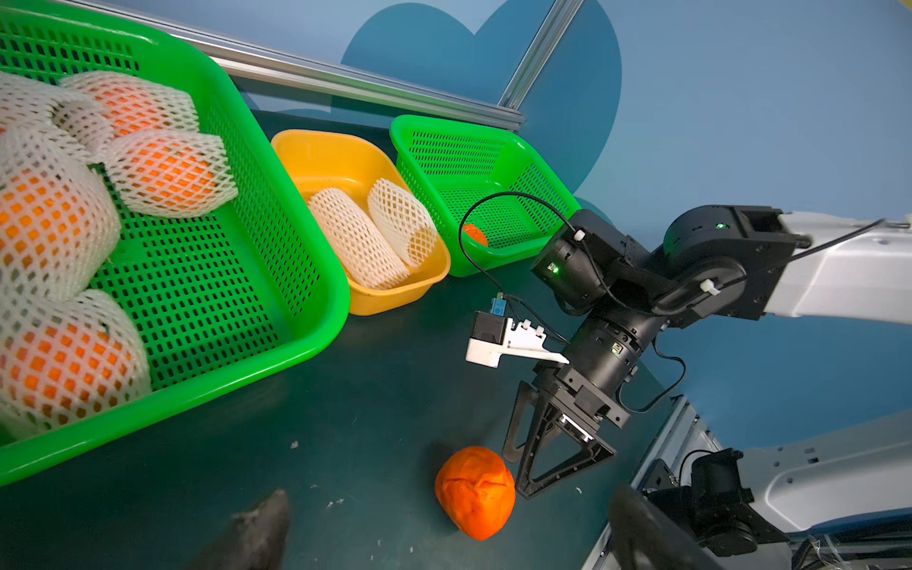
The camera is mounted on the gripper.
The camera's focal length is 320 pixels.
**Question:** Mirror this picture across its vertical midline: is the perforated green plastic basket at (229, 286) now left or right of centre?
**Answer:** right

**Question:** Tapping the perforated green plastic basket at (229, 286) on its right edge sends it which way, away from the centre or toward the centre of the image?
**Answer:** away from the centre

